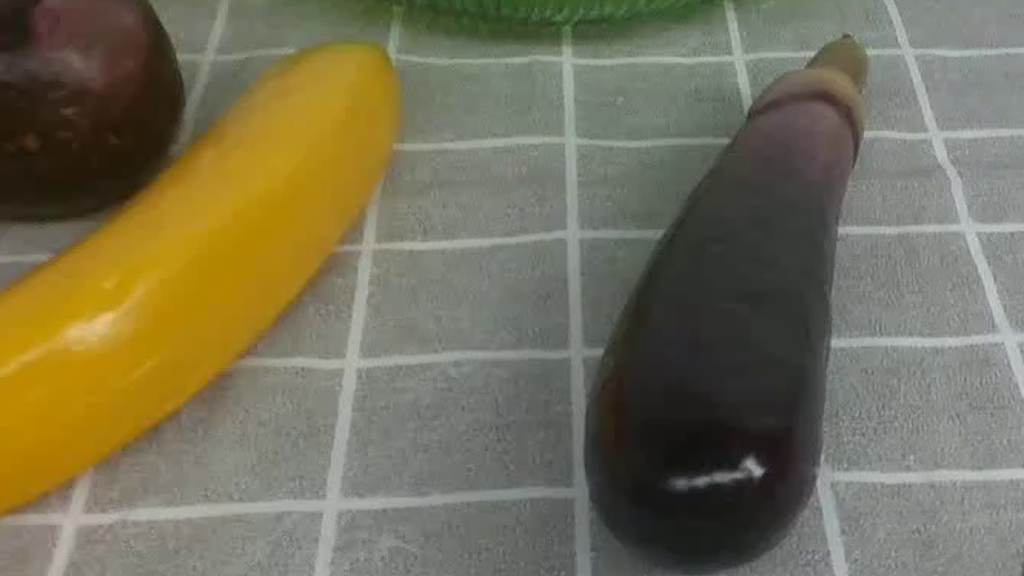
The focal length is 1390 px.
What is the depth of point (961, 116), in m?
0.374
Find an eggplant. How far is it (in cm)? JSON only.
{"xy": [702, 450], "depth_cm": 23.0}
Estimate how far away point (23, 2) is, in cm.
30.5
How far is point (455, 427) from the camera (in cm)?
28.7
